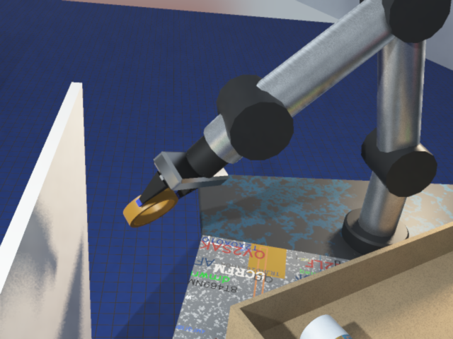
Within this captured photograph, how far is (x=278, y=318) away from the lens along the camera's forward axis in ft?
2.605

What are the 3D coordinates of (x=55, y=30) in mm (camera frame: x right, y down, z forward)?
(-1312, -1068, 4052)

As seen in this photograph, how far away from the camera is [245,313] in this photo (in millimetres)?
740

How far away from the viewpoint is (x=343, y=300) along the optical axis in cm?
86.3

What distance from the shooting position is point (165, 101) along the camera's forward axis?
123.60 inches

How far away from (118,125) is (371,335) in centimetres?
221.2

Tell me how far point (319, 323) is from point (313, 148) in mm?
2133

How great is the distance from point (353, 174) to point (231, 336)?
1988 millimetres

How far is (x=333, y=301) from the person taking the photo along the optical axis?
0.858 meters

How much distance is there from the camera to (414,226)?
107.8 cm

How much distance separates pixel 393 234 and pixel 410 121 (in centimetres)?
24.2

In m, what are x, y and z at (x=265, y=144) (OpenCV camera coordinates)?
(0.055, -0.036, 0.751)

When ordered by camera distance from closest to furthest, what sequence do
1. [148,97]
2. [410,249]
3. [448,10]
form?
[448,10] < [410,249] < [148,97]

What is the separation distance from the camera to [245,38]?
439.8cm

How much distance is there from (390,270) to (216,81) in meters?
2.719

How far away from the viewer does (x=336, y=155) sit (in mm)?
2782

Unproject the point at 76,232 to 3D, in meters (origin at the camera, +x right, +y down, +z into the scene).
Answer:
(-0.302, 0.126, 1.059)

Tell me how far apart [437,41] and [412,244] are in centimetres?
388.5

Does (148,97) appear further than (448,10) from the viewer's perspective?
Yes

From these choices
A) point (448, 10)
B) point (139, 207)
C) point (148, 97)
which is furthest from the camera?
point (148, 97)

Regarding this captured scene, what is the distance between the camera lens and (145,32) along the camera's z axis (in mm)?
4244

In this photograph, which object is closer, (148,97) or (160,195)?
(160,195)
